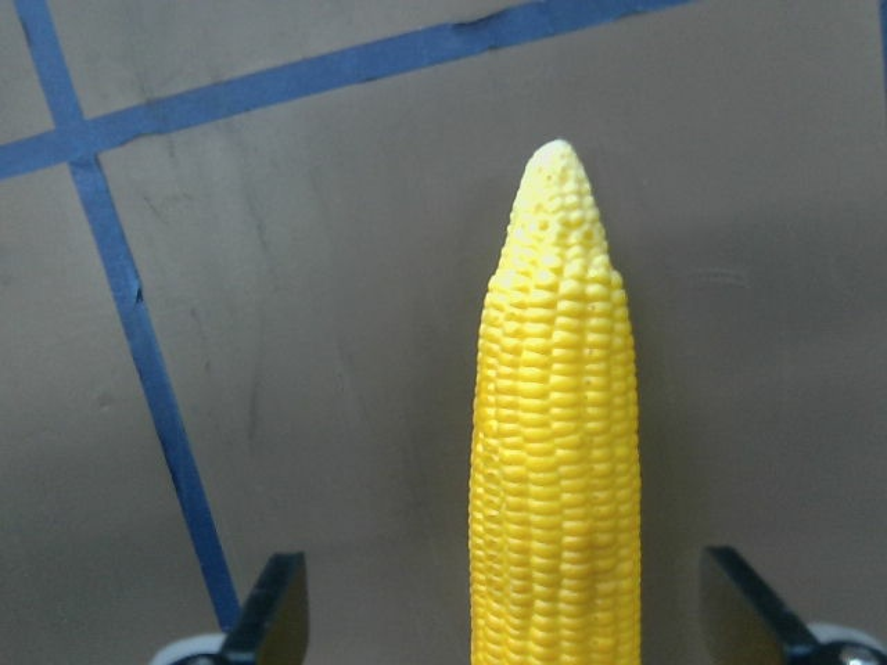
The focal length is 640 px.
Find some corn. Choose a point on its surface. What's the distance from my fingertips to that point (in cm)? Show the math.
Where the fingertips would meet: pixel (496, 564), depth: about 16.0 cm
Corn: pixel (556, 474), depth: about 16.2 cm
Ahead = object depth - fingertip depth = 16.2 - 16.0 = 0.2 cm
Right of the fingertips: about 1.5 cm
Down from the fingertips: about -2.2 cm
Straight-line distance = sqrt(ahead^2 + right^2 + down^2) = sqrt(0.2^2 + 1.5^2 + (-2.2)^2) = 2.7 cm
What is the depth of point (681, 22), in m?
0.177
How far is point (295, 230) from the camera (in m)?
0.199
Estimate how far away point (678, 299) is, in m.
0.194
